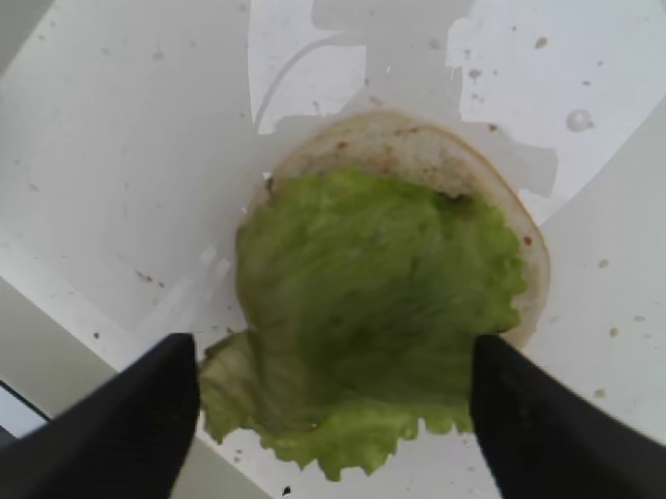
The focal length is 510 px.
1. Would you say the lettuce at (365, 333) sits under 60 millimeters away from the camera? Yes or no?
no
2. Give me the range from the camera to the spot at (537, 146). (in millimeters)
The spot at (537, 146) sits about 139 millimeters away.
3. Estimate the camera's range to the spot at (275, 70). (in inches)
5.5 inches, roughly.
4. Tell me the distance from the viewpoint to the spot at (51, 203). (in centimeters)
16.4 centimeters or so.
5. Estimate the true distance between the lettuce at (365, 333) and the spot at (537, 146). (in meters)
About 0.069 meters, straight-line.
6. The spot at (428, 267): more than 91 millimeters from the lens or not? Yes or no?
yes
